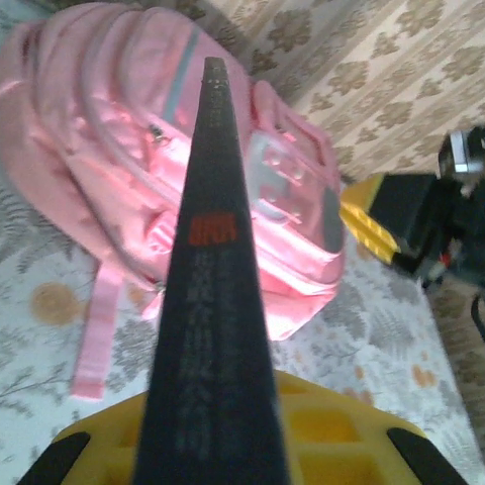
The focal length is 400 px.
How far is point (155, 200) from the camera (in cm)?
36.5
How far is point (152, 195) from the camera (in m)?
0.363
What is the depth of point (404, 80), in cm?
67.9
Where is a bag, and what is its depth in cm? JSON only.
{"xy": [93, 85], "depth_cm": 34.8}
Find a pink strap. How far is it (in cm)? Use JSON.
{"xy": [93, 363], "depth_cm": 34.2}
